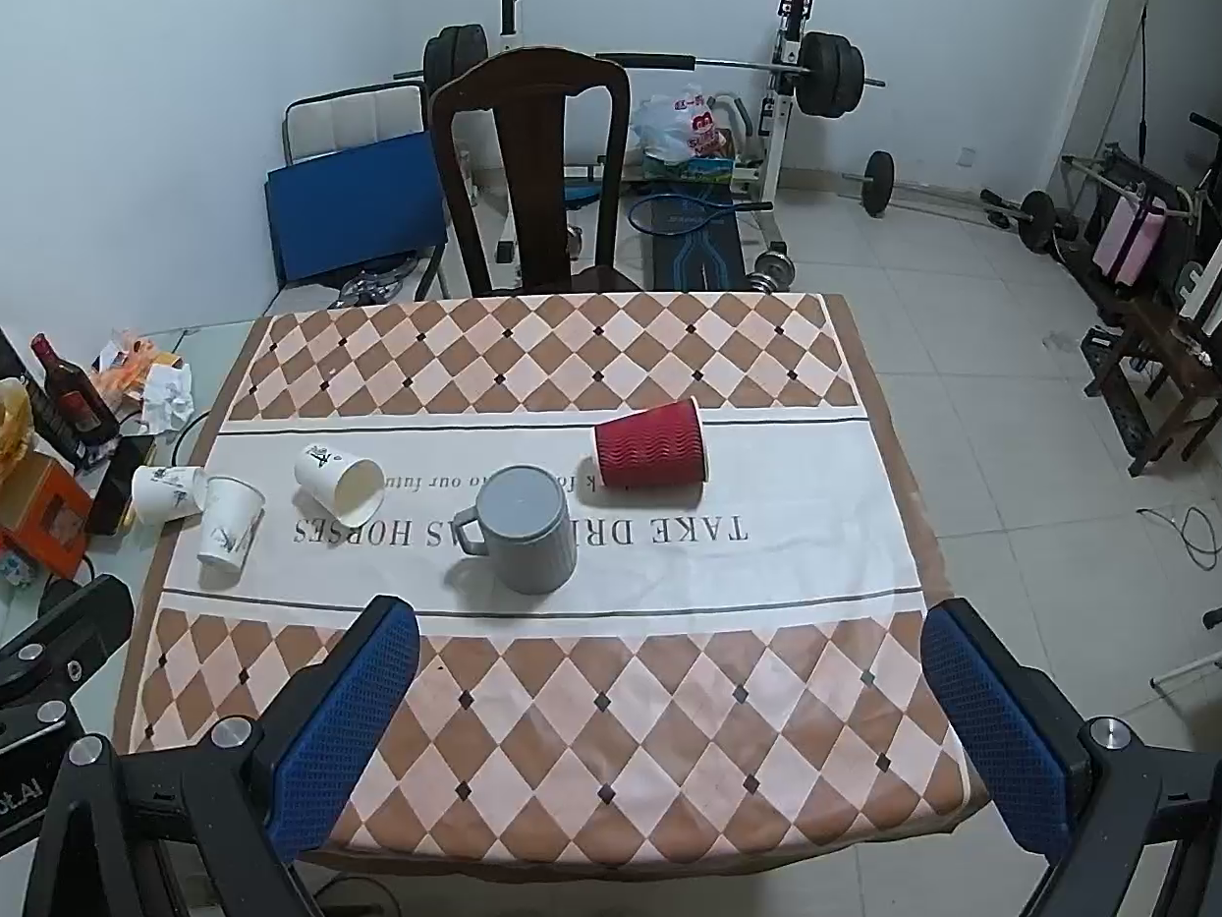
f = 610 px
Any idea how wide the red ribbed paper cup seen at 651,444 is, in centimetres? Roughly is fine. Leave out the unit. 10
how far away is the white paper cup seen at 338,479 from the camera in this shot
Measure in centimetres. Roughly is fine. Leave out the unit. 52
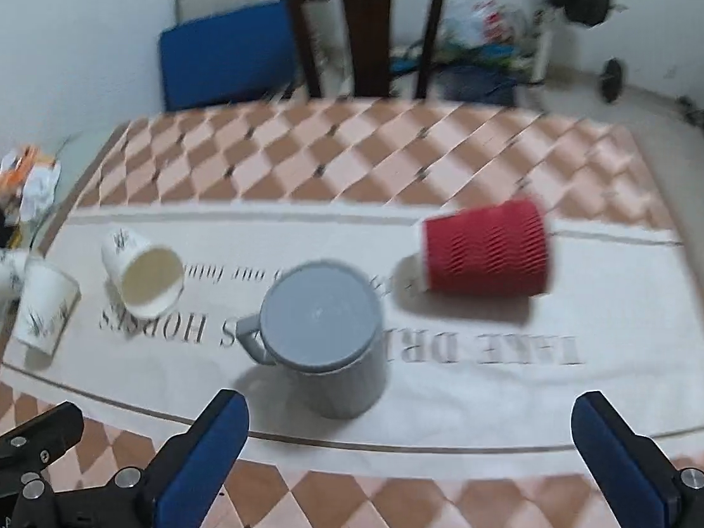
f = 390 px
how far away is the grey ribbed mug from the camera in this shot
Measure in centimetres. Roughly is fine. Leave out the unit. 21
